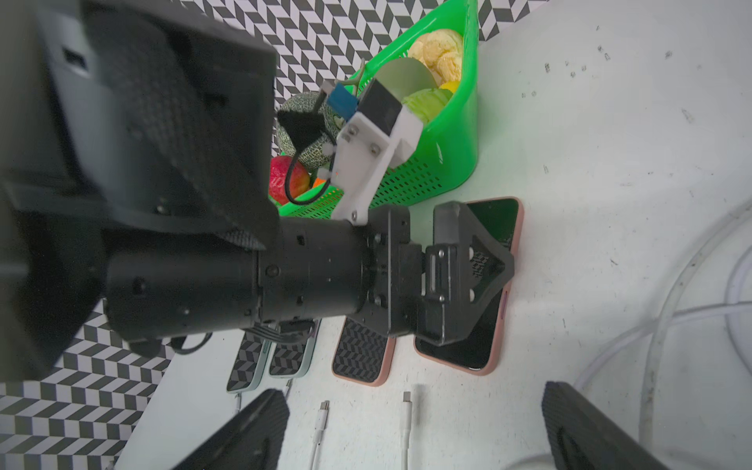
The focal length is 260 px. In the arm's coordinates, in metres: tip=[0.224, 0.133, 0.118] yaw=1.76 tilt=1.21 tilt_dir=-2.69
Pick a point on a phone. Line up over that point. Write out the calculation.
Phone: at (361, 363)
Where the gripper would land: (495, 425)
Offset right in the image ≈ -0.110 m
Offset up in the image ≈ 0.050 m
Image right, in the arm's axes = (cos(yaw), sin(yaw)) = (cos(1.76), sin(1.76)) = (-0.188, 0.982)
Image up, in the arm's axes = (-sin(yaw), cos(yaw)) = (-0.982, -0.188)
Move = offset right × image right + offset up × image up = -0.110 × (-0.188, 0.982) + 0.050 × (-0.982, -0.188) = (-0.028, -0.117) m
Target = tip + move = (0.224, 0.133) + (-0.028, -0.117) = (0.196, 0.016) m
Length of the move = √((-0.028)² + (-0.117)²) = 0.120 m
Lined up before the move (within 0.02 m)? 0.120 ≥ 0.02, so no
